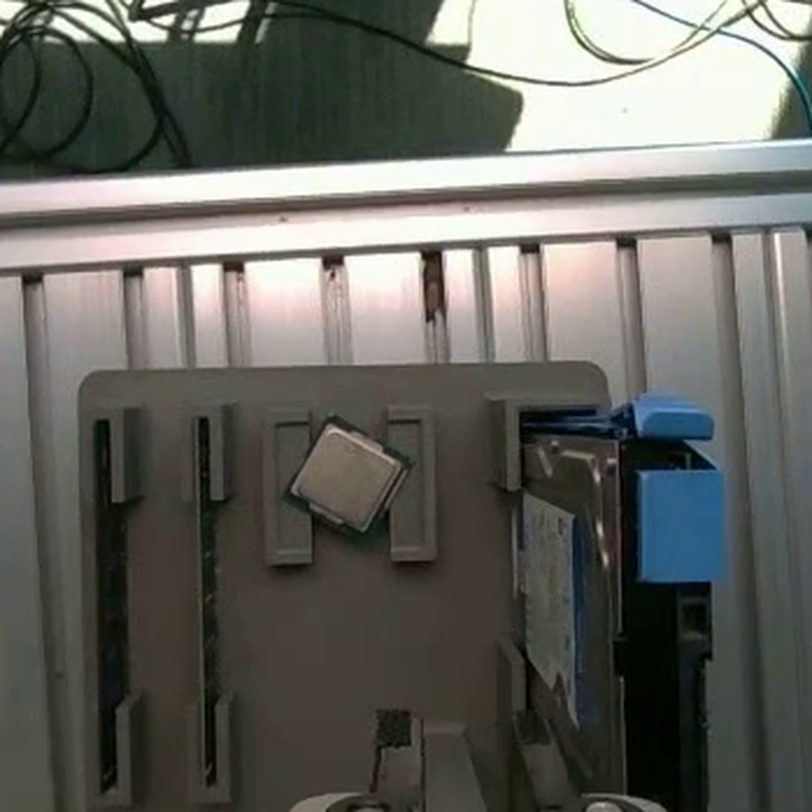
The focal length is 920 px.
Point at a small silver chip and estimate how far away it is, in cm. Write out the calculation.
Location: (350, 478)
Edge pixels: (308, 456), (390, 501)
Size in the image = √((390 - 308)² + (501 - 456)²) = 94 px
Real size ≈ 3.5 cm
Depth = focal length · real size / size in the image = 920 · 3.5 / 94 = 34.3 cm
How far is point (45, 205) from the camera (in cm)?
36.5
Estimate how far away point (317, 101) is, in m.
1.216
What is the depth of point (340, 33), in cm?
122.1
